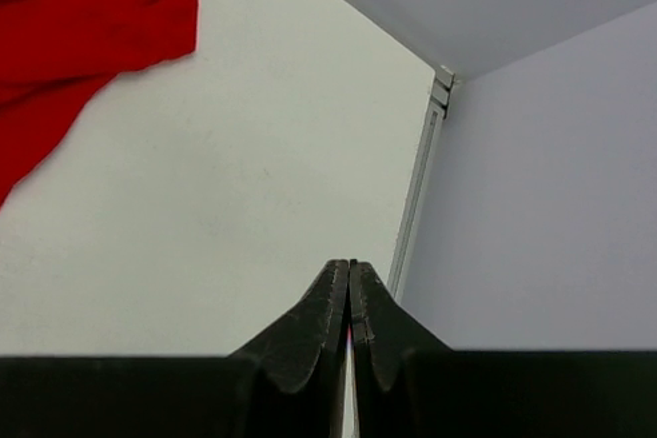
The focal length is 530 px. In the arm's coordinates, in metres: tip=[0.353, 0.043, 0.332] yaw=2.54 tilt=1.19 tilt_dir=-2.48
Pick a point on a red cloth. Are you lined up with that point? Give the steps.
Red cloth: pixel (50, 0)
Spot straight below the gripper: (95, 302)
Offset right in the picture ≈ -0.061 m
Offset up in the picture ≈ 0.234 m
Picture right, in the arm's axes = (cos(yaw), sin(yaw)) = (cos(2.54), sin(2.54)) = (-0.824, 0.566)
Picture up, in the arm's axes = (-sin(yaw), cos(yaw)) = (-0.566, -0.824)
Move = offset right × picture right + offset up × picture up = -0.061 × (-0.824, 0.566) + 0.234 × (-0.566, -0.824) = (-0.082, -0.227) m
Goal = tip + move = (0.353, 0.043) + (-0.082, -0.227) = (0.271, -0.184) m
Distance to move = √((-0.082)² + (-0.227)²) = 0.241 m
Lined up (within 0.02 m)? 0.241 ≥ 0.02, so no
